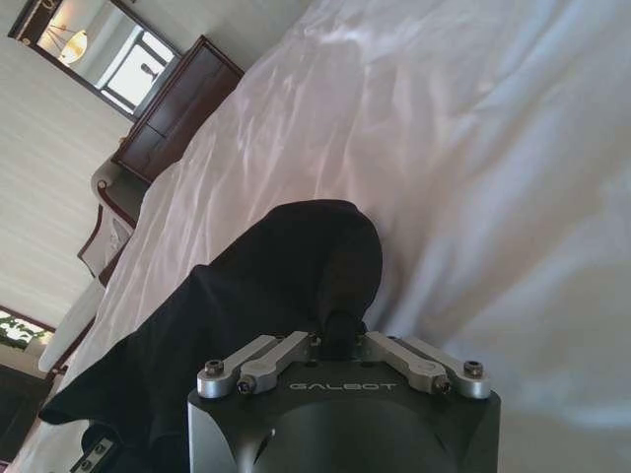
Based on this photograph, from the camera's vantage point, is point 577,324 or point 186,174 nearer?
point 577,324

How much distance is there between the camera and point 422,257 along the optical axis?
25.1cm

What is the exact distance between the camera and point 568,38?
0.255m

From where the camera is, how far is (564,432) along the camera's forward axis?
153 millimetres

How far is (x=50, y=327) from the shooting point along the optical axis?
3.960m

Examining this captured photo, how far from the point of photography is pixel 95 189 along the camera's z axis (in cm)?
273.6

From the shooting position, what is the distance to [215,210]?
0.639 meters

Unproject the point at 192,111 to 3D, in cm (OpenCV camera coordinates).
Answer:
(-88.2, -95.6, 287.4)

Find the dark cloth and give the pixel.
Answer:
[257,286]

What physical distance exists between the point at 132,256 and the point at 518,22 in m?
0.964

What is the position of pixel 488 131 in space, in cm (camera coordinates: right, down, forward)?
(12.2, -7.5, 26.5)

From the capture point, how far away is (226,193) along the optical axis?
0.657 meters

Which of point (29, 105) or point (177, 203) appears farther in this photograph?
point (29, 105)

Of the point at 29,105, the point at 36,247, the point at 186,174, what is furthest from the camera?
the point at 36,247

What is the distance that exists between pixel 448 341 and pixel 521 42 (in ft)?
0.758

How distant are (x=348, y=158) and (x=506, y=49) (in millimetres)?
166

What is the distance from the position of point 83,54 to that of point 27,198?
135.2cm

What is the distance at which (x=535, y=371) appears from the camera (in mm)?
171
